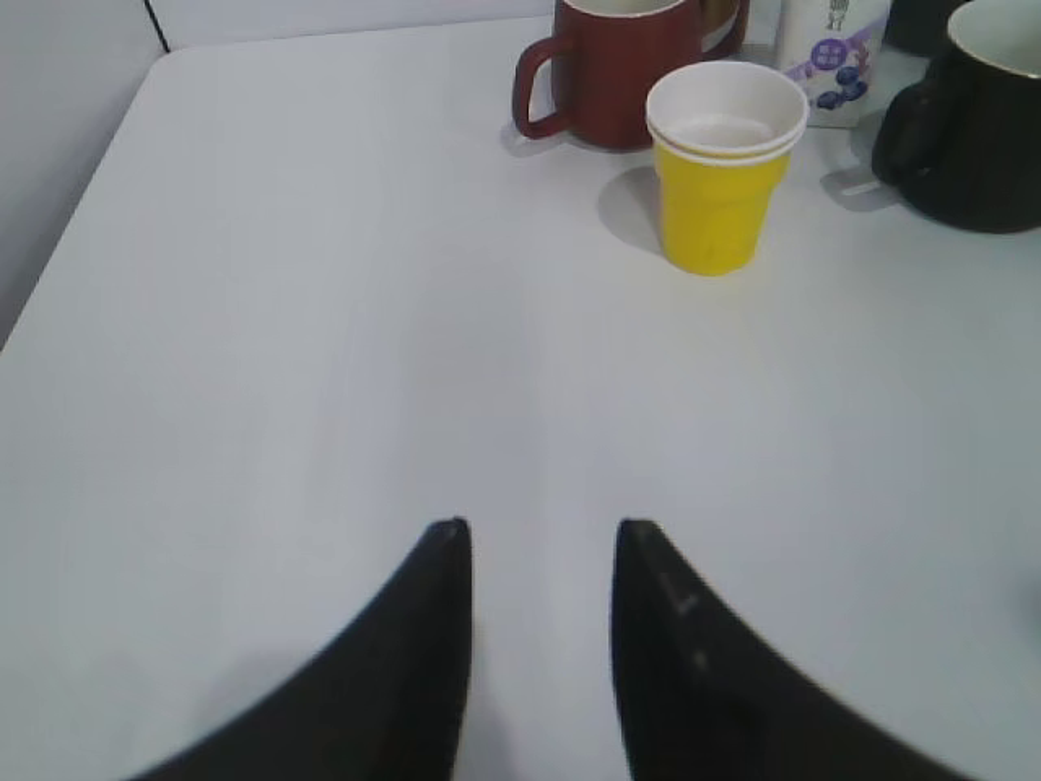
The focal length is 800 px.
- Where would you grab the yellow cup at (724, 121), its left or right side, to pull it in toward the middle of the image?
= left
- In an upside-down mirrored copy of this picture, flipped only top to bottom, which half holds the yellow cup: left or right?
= right
